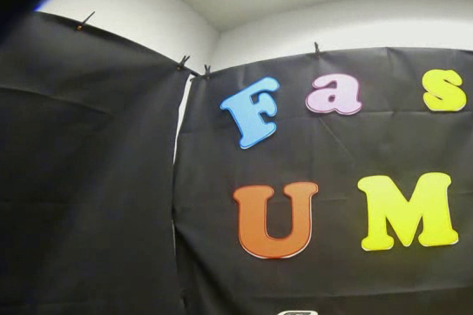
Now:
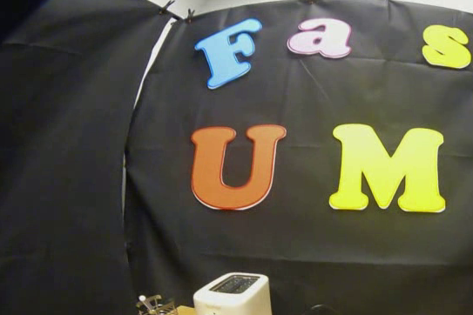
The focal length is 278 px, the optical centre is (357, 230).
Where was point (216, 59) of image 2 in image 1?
[243, 119]
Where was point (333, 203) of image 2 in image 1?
[364, 246]
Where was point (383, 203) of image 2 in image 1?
[406, 241]
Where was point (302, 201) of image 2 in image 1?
[338, 246]
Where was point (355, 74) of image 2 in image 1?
[369, 128]
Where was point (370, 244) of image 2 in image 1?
[400, 276]
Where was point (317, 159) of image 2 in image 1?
[347, 210]
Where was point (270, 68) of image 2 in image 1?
[294, 127]
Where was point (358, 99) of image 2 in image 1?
[374, 152]
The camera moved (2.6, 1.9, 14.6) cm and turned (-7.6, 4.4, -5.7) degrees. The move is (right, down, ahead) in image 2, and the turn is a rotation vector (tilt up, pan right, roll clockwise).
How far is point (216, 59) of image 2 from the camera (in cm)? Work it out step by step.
In image 1: (243, 119)
Lens distortion: too large to triangulate
Estimated depth ≈ 72.6 cm
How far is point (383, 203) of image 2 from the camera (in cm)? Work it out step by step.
In image 1: (406, 241)
Lens distortion: small
Without the rotation = (406, 241) rotated by (7.6, -4.4, 5.7) degrees = (385, 208)
Disparity in y = 208 - 203 = 5 px, too small to triangulate
Estimated depth ≈ 82.1 cm
